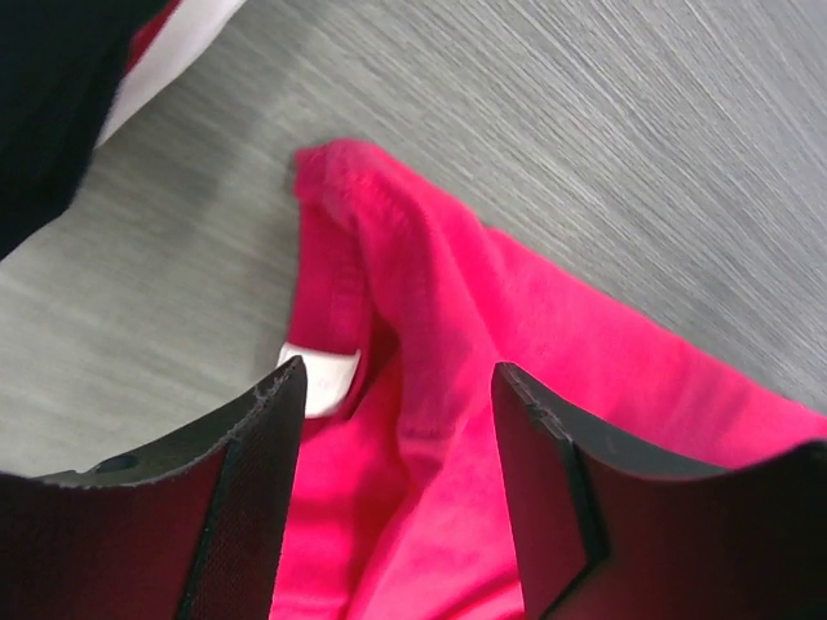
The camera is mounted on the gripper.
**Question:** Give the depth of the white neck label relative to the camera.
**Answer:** 17.9 centimeters.

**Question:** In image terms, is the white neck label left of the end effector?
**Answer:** Yep.

